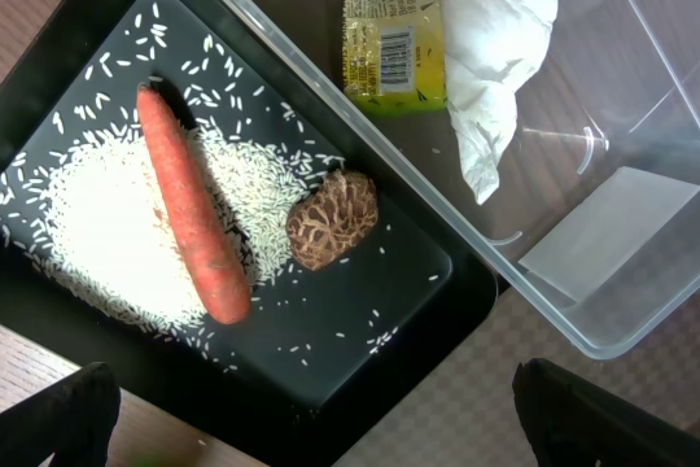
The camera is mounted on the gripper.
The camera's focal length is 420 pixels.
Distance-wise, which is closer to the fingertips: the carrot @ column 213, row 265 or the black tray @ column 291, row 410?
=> The carrot.
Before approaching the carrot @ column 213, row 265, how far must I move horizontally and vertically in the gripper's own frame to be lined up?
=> Left 0.056m, then down 0.044m.
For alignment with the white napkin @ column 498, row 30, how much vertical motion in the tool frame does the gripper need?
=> Up 0.072m.
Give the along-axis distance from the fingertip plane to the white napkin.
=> 0.172m.
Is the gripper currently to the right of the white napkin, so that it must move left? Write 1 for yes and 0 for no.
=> 0
